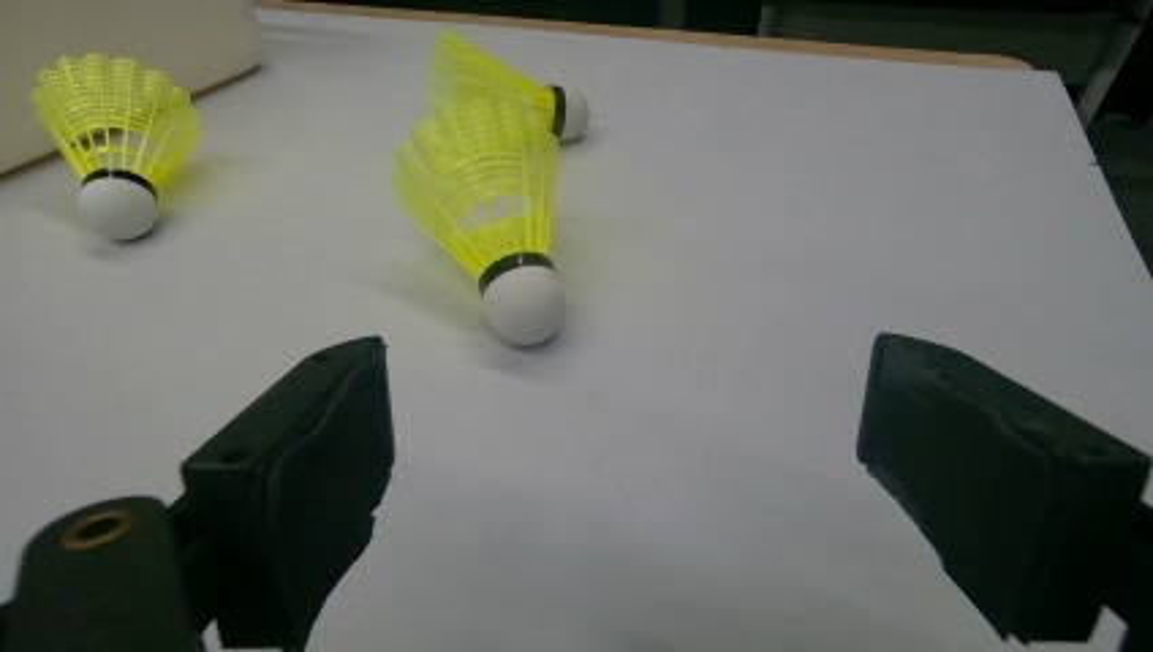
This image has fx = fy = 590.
[request] If I'm looking through this camera, how far away is the yellow shuttlecock near (118, 115), in meters?
[reply] around 0.263 meters
[request] Edge to edge, how wide is the yellow shuttlecock near (118, 115), in meters?
[reply] around 0.058 meters
